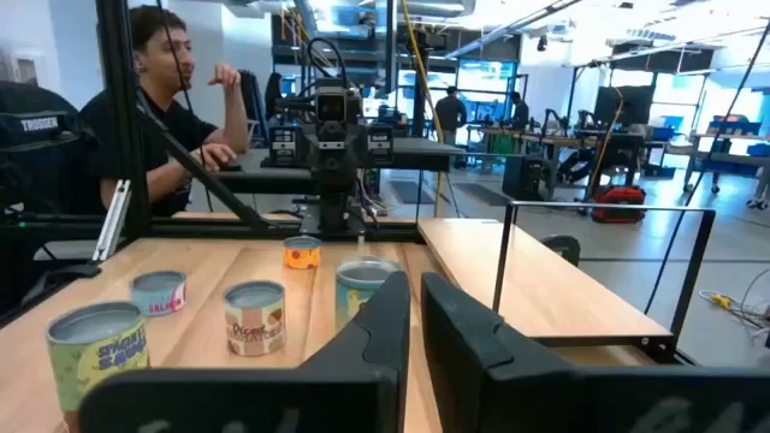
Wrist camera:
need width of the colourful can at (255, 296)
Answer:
56 millimetres
